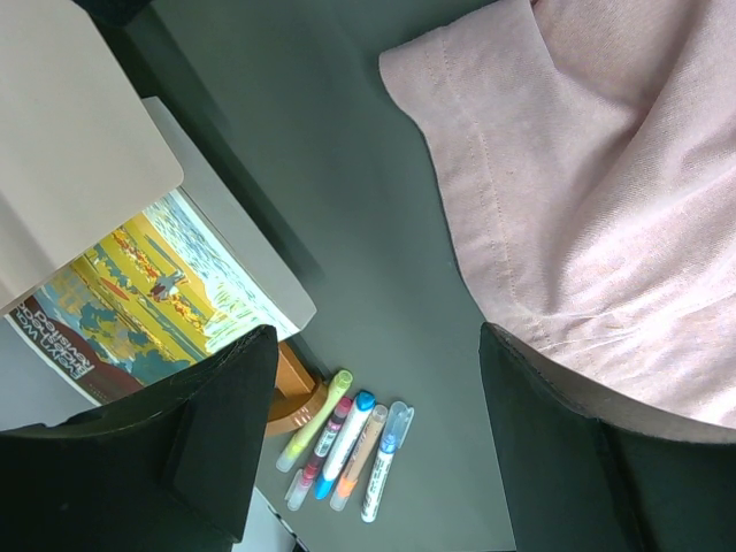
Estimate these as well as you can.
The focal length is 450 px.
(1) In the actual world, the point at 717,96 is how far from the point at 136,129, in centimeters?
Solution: 21.9 centimetres.
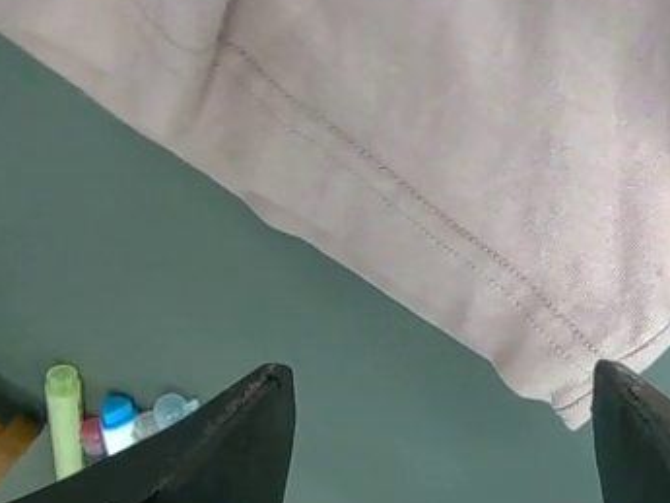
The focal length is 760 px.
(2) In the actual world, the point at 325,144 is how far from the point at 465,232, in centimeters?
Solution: 4.4 centimetres.
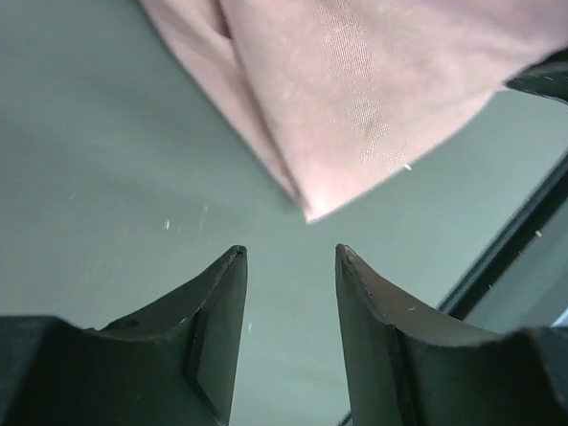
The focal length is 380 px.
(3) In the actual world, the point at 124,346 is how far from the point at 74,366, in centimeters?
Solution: 0.6 centimetres.
